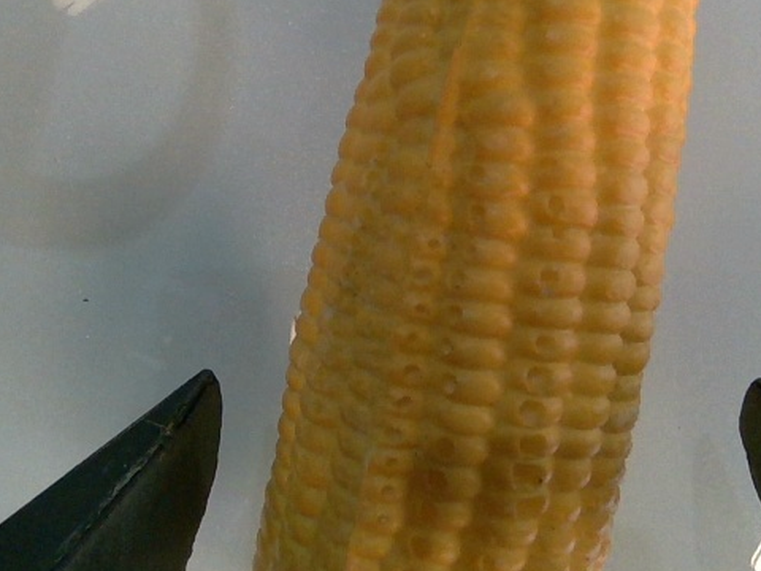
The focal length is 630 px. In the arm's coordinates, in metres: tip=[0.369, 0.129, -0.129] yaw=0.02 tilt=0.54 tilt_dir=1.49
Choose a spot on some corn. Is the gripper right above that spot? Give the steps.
Corn: at (471, 344)
Where the gripper would land: (478, 398)
Offset right in the image: about -0.006 m
Offset up in the image: about 0.013 m
Image right, in the arm's axes = (cos(yaw), sin(yaw)) = (cos(0.02), sin(0.02)) = (1.000, 0.020)
Image up, in the arm's axes = (-sin(yaw), cos(yaw)) = (-0.020, 1.000)
Move = offset right * image right + offset up * image up = -0.006 * (1.000, 0.020) + 0.013 * (-0.020, 1.000) = (-0.006, 0.013) m
New position = tip + move = (0.369, 0.129) + (-0.006, 0.013) = (0.363, 0.142) m
Distance to move = sqrt((-0.006)^2 + 0.013^2) = 0.014 m
Lined up (within 0.02 m)? 0.014 < 0.02, so yes
